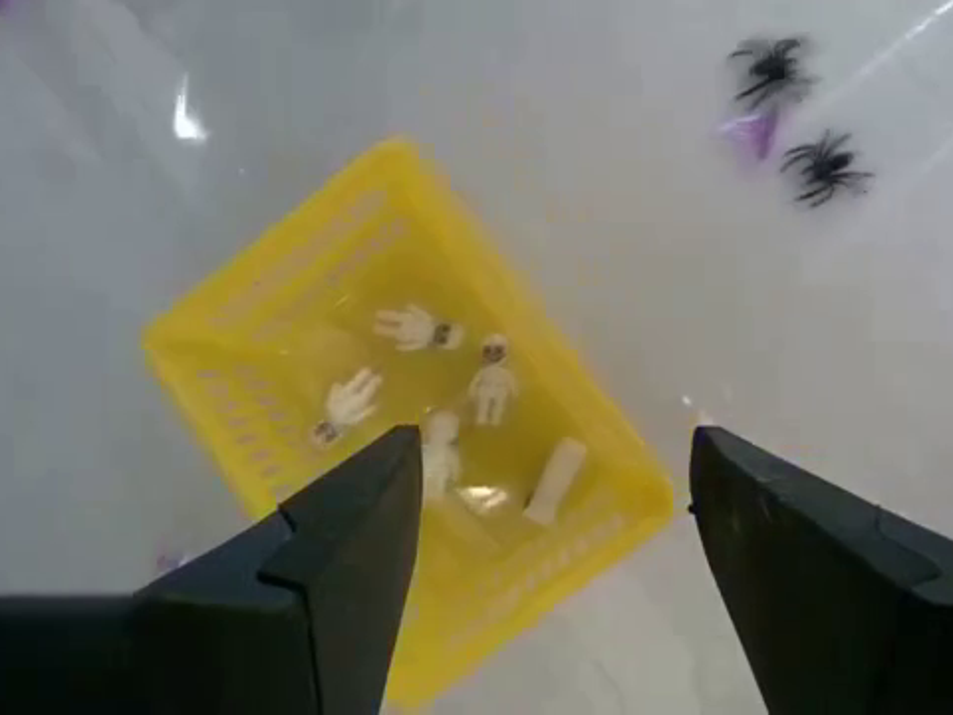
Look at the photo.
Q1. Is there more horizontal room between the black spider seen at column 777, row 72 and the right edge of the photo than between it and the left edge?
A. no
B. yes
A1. A

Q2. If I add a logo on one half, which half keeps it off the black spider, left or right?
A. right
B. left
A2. B

